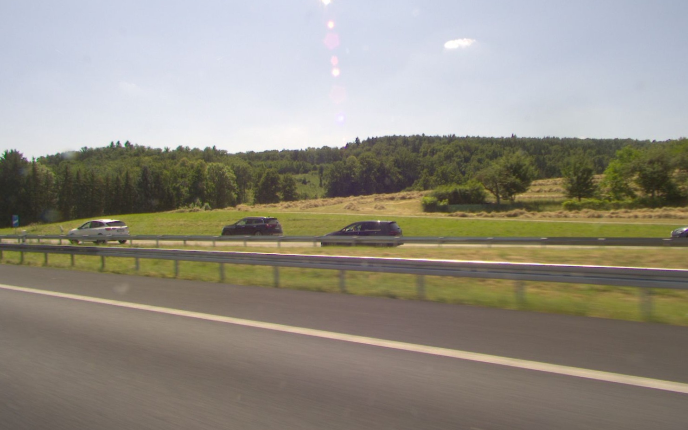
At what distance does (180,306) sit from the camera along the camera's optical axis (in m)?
8.36

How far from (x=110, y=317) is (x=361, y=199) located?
69803mm

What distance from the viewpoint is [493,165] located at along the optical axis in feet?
193

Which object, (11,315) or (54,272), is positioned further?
(54,272)

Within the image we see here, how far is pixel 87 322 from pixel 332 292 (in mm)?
4948

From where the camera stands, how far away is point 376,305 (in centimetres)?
843

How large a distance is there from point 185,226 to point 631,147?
56.7 m

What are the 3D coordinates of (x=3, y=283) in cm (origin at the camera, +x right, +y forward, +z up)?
(-875, 1180, -170)

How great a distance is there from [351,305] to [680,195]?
197ft

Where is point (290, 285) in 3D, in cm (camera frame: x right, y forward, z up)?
(-130, 1125, -167)

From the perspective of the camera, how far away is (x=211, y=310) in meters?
8.07

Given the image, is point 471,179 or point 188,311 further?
point 471,179

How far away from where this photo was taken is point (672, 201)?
5390 centimetres

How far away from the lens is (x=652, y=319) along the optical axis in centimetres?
716

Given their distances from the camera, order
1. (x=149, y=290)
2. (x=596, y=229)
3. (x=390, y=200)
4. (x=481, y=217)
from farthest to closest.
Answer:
(x=390, y=200)
(x=481, y=217)
(x=596, y=229)
(x=149, y=290)

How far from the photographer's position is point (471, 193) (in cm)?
5776

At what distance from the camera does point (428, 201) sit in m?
55.2

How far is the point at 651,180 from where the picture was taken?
5735 centimetres

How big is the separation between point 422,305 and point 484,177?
48.7m

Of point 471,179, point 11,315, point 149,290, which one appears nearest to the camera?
point 11,315

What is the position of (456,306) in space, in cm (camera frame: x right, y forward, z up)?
(208, 834, -163)

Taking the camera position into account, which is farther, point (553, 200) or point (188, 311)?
point (553, 200)

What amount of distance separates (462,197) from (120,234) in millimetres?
42013
